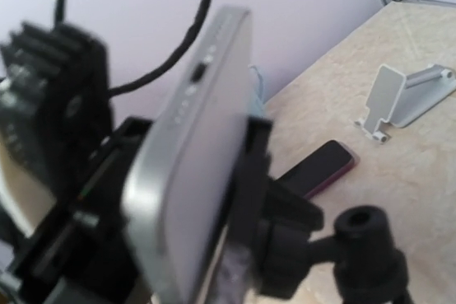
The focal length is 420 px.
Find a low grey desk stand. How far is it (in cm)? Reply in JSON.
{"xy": [414, 100], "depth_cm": 56.0}
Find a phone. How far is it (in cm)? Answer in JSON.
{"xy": [332, 161], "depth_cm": 56.0}
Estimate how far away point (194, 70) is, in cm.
9.4
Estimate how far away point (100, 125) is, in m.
0.15
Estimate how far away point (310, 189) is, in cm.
54.7
